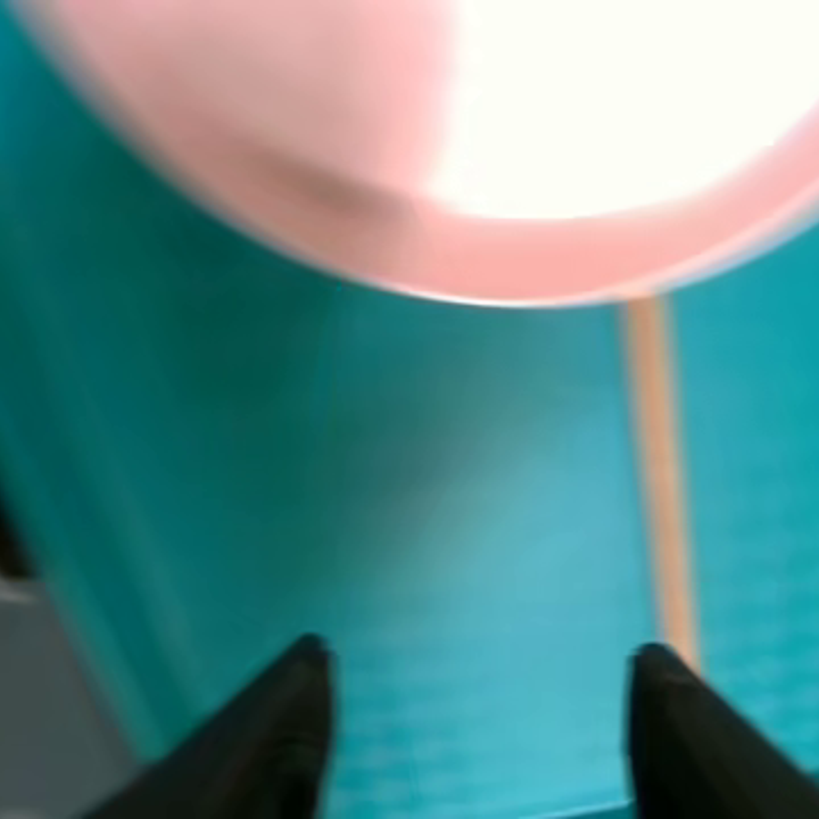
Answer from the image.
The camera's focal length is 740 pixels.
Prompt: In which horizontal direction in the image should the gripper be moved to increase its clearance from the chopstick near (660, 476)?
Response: left

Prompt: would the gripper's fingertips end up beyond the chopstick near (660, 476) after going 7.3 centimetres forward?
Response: no

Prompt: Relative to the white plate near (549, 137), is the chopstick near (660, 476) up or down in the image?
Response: down

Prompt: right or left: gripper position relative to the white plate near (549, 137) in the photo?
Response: left

